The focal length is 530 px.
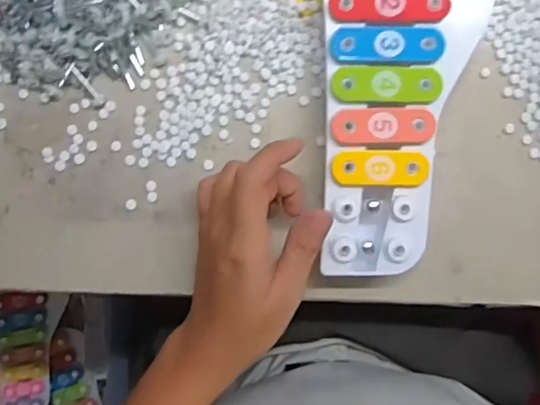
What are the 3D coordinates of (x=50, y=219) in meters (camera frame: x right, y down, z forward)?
(-0.162, 0.012, 0.389)

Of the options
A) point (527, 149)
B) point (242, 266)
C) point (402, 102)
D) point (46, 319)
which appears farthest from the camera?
point (46, 319)

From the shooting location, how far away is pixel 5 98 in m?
0.380

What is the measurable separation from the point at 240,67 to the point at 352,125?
0.094m

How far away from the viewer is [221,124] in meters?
0.386

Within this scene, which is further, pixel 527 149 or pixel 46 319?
pixel 46 319

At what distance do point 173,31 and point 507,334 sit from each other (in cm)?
38.2

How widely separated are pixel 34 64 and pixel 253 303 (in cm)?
22.8

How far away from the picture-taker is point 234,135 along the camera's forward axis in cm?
38.7

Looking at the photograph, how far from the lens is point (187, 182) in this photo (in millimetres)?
389

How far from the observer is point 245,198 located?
0.316m

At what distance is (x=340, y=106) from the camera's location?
1.174 feet

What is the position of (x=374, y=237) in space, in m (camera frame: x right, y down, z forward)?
(0.070, 0.023, 0.371)

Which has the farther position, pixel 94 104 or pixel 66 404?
pixel 66 404

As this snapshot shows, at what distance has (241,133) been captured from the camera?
0.387 m

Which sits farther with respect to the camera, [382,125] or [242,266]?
[382,125]

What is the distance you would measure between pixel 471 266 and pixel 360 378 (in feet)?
0.413

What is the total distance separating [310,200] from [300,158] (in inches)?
1.24

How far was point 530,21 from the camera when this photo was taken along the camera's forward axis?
1.284 ft

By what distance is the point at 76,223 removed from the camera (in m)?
0.390

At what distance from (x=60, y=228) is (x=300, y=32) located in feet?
0.749

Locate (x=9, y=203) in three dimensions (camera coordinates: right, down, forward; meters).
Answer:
(-0.192, 0.000, 0.385)

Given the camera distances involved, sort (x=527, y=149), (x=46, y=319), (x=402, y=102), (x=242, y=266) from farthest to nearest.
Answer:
(x=46, y=319)
(x=527, y=149)
(x=402, y=102)
(x=242, y=266)
